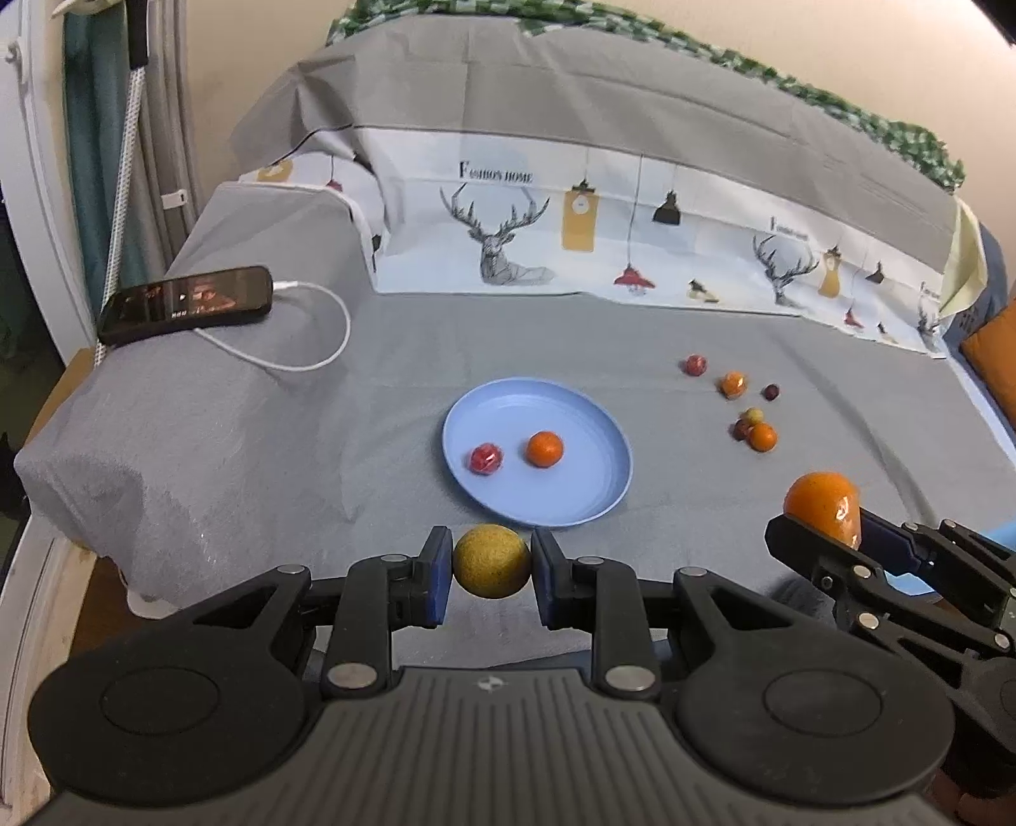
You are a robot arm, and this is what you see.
Locate a small red fruit and estimate the distance from the camera (inches). Answer: 487,458, 18.0 in
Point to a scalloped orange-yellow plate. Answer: I don't see a scalloped orange-yellow plate.
What's the actual width across the round pale-blue plastic plate? Answer: 7.8 in
Do you have the grey cloth in sight? (yes/no) Answer: Yes
